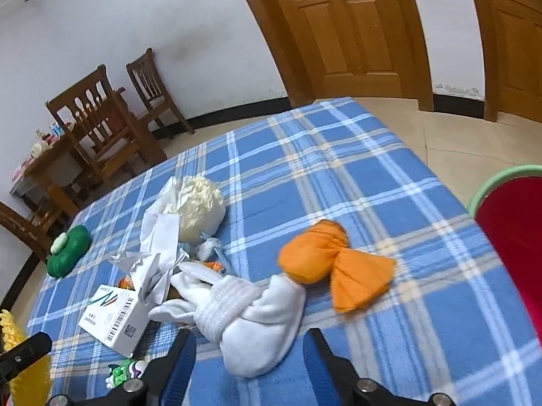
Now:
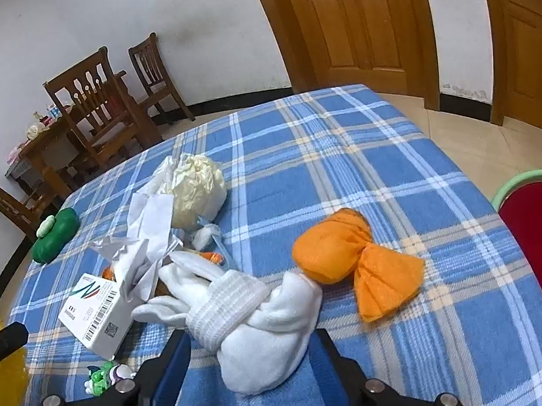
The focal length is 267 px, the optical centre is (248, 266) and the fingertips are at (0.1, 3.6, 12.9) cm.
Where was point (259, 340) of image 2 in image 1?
[252, 331]
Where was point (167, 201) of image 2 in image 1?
[174, 220]
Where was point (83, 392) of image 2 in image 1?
[104, 388]
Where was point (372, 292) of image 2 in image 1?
[345, 289]
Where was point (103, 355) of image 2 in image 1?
[123, 353]
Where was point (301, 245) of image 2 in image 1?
[285, 253]
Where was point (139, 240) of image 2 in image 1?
[152, 254]
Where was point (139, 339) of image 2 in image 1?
[154, 338]
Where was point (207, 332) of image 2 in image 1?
[211, 325]
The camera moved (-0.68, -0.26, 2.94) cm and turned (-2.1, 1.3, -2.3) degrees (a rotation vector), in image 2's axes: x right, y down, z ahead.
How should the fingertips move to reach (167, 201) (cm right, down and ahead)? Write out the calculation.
Match in image 1: (174, 220)
Lens distortion: small
Corrected for the turn = (174, 220) rotated by (2.1, -1.3, 2.3) degrees = (169, 206)
Parallax in y = 206 - 201 = 5 px, too small to triangulate
Estimated depth ≈ 16.3 cm
Right of the camera ≈ -5.2 cm
Down from the camera ≈ -4.2 cm
Offset = (right, down, depth) - fingertips = (-5.2, -4.2, 16.3) - (0.1, 3.6, 12.9) = (-5.3, -7.8, 3.4) cm
Would the fingertips close on that exact spot? no
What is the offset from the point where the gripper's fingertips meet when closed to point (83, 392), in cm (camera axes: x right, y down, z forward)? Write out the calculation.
Match in image 1: (104, 388)
Lens distortion: too large to triangulate
Estimated depth ≈ 15.6 cm
Right of the camera ≈ -12.3 cm
Down from the camera ≈ 9.4 cm
Offset = (right, down, depth) - fingertips = (-12.3, 9.4, 15.6) - (0.1, 3.6, 12.9) = (-12.4, 5.8, 2.7) cm
Would the fingertips close on that exact spot? no
